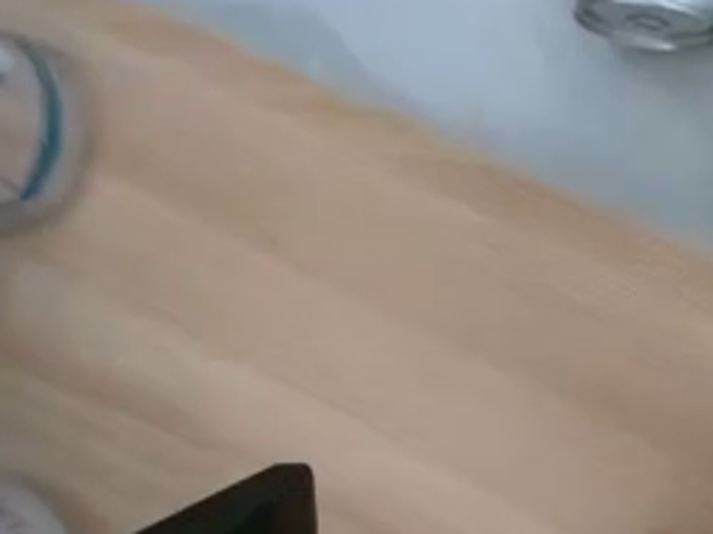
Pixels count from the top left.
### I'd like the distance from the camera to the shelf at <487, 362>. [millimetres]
The shelf at <487, 362> sits about 223 millimetres away.

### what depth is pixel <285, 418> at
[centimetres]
Close to 24.5 centimetres.

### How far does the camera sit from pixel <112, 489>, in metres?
Its depth is about 0.266 metres.

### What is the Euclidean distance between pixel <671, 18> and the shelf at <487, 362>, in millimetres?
About 161 millimetres apart.

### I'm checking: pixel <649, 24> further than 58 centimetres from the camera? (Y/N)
N

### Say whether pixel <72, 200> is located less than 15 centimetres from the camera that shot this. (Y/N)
N

